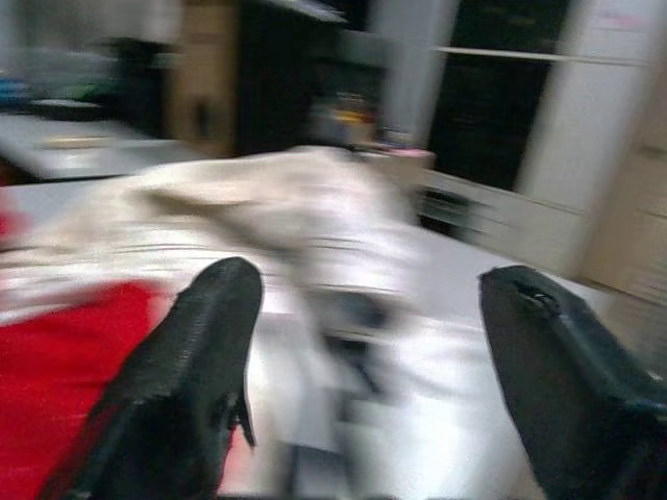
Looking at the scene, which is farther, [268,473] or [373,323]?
[373,323]

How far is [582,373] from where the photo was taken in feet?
0.21

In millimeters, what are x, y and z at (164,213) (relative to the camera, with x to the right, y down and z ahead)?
(-146, -31, 358)

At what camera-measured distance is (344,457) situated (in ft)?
0.67

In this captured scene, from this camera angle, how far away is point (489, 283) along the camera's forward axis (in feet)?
0.32

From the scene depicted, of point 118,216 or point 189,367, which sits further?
point 118,216

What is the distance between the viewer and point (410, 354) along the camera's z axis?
1.048ft

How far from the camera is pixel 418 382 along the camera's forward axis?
0.29 meters

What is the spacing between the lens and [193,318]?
0.230 feet

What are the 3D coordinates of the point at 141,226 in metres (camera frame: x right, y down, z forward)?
(-0.155, -0.018, 0.334)

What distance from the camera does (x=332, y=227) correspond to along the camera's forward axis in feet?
0.86

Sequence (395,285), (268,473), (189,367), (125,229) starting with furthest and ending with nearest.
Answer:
1. (125,229)
2. (395,285)
3. (268,473)
4. (189,367)

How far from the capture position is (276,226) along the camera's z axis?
0.30m

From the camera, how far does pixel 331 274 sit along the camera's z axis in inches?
9.38

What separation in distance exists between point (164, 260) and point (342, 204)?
0.12m

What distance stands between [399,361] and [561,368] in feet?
0.81

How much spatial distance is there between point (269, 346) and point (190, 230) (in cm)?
15.5

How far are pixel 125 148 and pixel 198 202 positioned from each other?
0.70m

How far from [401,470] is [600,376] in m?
0.18

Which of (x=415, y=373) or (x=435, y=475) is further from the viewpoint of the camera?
(x=415, y=373)

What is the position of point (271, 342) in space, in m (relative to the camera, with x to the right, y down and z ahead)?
(-0.035, 0.049, 0.225)

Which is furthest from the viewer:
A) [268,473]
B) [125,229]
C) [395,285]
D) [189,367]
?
[125,229]

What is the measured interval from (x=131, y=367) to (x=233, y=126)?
0.92 metres
